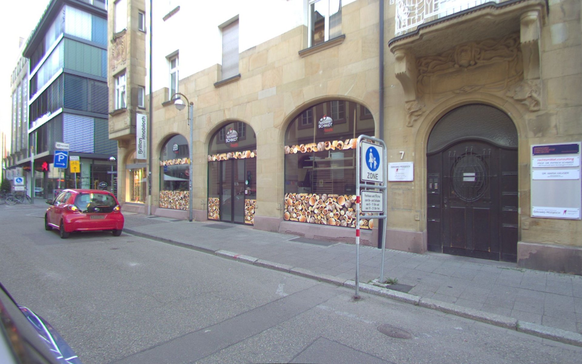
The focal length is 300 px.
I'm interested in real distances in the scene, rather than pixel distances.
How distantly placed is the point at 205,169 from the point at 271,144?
3784 millimetres

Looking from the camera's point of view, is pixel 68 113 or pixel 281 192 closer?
pixel 281 192

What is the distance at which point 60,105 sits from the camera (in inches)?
1046

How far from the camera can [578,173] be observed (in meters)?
4.74

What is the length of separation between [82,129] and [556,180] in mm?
31247

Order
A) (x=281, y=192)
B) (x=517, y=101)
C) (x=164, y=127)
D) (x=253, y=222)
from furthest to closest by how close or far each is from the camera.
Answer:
(x=164, y=127)
(x=253, y=222)
(x=281, y=192)
(x=517, y=101)

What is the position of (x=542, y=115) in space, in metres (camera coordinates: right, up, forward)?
(4.25, 1.06, 5.03)

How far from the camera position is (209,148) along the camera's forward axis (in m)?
12.1

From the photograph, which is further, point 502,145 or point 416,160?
point 416,160

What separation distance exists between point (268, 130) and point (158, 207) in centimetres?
807

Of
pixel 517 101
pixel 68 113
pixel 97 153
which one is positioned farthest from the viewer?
pixel 97 153

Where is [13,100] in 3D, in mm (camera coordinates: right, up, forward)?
(-43393, 12374, 48067)

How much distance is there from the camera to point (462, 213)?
609 cm

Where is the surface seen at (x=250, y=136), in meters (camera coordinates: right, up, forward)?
(-1.69, 2.02, 14.14)

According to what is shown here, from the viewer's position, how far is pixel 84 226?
29.3 ft

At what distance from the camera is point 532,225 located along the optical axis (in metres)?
5.10

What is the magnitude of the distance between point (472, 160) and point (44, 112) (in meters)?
38.6

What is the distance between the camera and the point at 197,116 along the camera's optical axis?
1202 centimetres

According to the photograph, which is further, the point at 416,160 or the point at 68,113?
the point at 68,113

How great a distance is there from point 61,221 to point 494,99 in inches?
442

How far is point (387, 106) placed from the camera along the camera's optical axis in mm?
6854

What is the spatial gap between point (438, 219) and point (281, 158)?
14.9 ft

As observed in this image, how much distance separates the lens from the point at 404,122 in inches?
258
